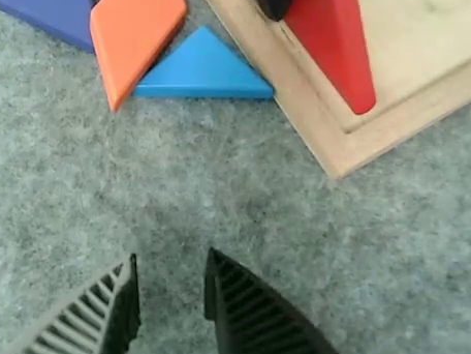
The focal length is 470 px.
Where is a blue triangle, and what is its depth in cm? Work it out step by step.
Location: (200, 70)
Opposite edges: (202, 96), (204, 26)
Span in the image = sqrt((204 - 202)^2 + (96 - 26)^2) = 70 px
True span ≈ 2.4 cm
Depth = focal length * true span / span in the image = 470 * 2.4 / 70 = 16.1 cm
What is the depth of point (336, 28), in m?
0.135
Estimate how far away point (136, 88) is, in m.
0.156
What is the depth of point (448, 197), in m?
0.151
